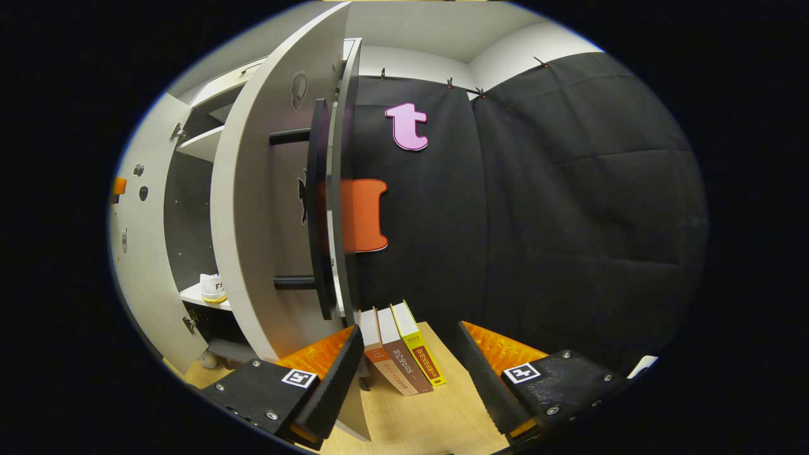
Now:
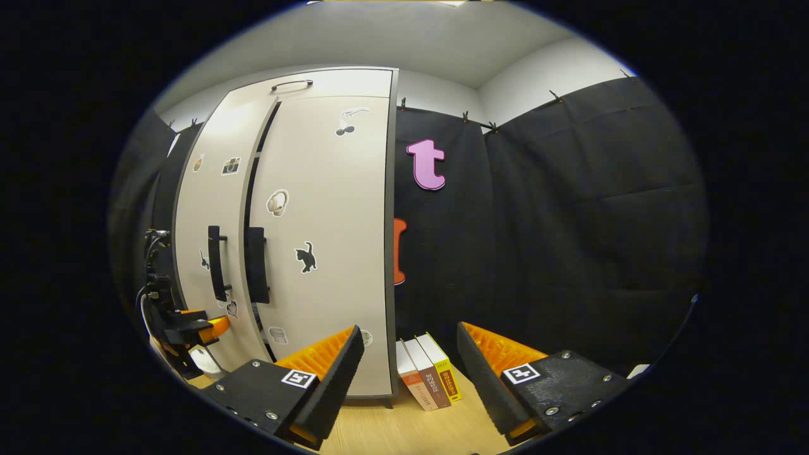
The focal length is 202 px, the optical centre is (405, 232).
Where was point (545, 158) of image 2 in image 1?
[535, 118]
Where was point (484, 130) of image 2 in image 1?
[471, 95]
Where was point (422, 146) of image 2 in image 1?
[402, 109]
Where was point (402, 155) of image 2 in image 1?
[381, 118]
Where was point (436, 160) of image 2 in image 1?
[417, 122]
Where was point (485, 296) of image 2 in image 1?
[477, 264]
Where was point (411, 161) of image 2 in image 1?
[390, 123]
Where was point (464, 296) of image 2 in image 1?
[453, 264]
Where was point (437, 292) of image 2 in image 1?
[422, 260]
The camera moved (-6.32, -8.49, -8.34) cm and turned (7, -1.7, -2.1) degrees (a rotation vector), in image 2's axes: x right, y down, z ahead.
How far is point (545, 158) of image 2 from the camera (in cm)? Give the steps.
Same point in image 1: (535, 118)
Lens distortion: too large to triangulate
Depth ≈ 86.1 cm
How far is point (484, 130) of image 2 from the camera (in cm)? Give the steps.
Same point in image 1: (471, 95)
Lens distortion: too large to triangulate
Depth ≈ 134.8 cm
